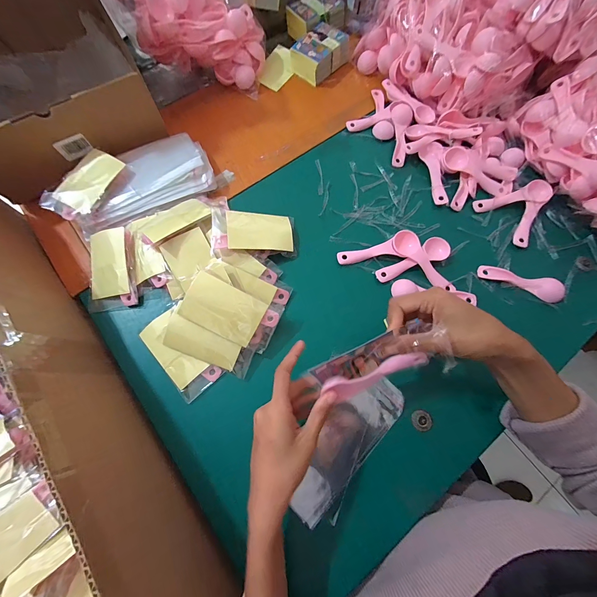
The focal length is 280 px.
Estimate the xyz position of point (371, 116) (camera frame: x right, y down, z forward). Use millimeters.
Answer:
(125, -312, 471)

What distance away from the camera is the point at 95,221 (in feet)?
1.264

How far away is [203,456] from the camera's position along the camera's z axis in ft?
1.069

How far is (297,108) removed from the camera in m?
0.479

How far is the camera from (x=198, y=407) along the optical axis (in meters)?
0.343

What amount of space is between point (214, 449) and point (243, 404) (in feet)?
0.197

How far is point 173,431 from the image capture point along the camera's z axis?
335mm

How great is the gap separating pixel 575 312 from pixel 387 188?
310 mm

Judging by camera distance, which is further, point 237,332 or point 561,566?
point 237,332

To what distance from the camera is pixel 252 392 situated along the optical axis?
1.142ft

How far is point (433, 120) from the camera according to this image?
0.462 metres

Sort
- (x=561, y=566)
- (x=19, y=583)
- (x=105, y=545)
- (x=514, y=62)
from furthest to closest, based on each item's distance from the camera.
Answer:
(x=514, y=62) → (x=19, y=583) → (x=105, y=545) → (x=561, y=566)

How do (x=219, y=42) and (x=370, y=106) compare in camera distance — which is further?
(x=370, y=106)

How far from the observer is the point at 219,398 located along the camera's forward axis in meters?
0.344

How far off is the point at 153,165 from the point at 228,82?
0.224 m

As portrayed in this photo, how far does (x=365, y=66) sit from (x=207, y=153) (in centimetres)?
33.6

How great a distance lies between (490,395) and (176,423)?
1.264 ft

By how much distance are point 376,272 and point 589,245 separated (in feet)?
1.013

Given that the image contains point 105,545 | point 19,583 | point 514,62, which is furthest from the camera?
point 514,62

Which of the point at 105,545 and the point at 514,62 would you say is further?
the point at 514,62

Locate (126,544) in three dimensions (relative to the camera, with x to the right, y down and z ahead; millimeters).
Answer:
(-133, 191, 213)

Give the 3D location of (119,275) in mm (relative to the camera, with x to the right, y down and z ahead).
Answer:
(-241, -30, 370)

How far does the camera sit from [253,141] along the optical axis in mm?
459
